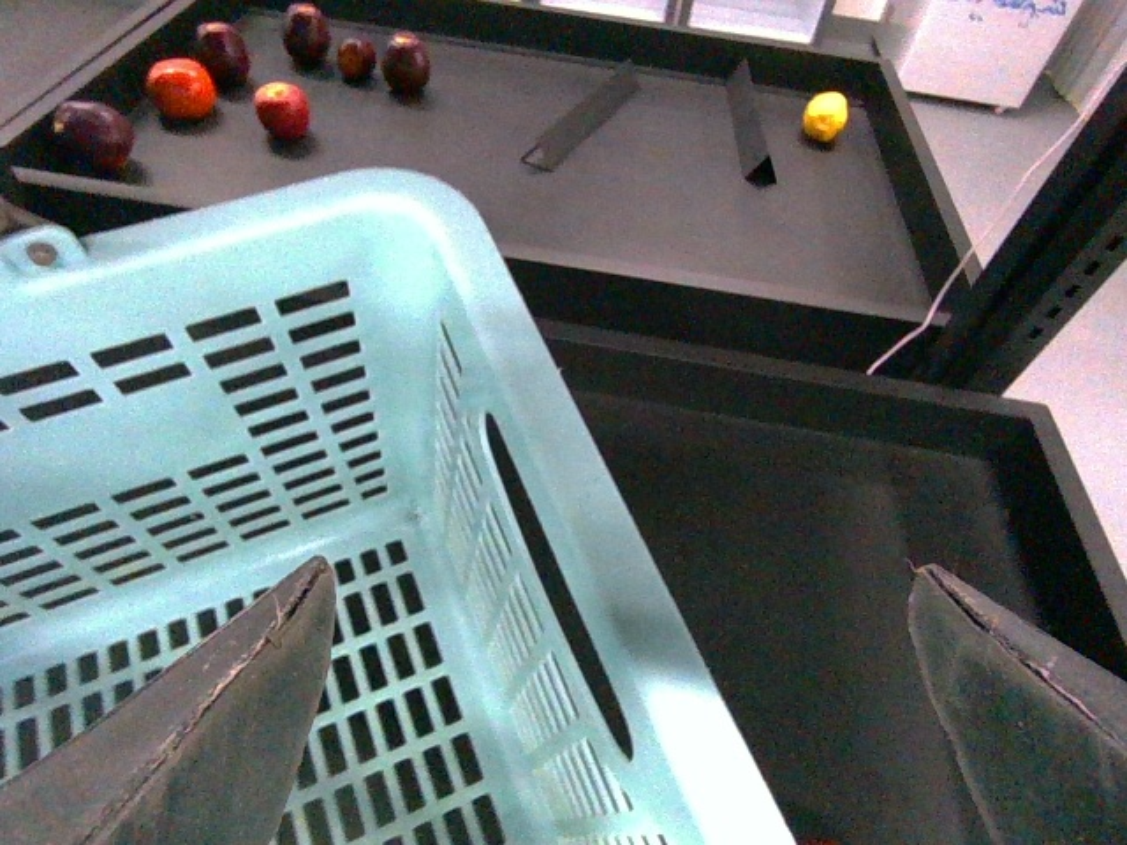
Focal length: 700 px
Could you work out the distance between the red apple at <279, 101> and the dark red oval fruit at <92, 131> in m? Answer in a sentence.
Answer:
I'd say 0.211 m.
What's the red apple at <279, 101>'s width in m? Answer in a sentence.
Answer:
I'd say 0.064 m.
Which is the more faraway one, the basket at <252, 386> or the dark red oval fruit at <92, 131>? Answer in a sentence.
Answer:
The dark red oval fruit lies farther out.
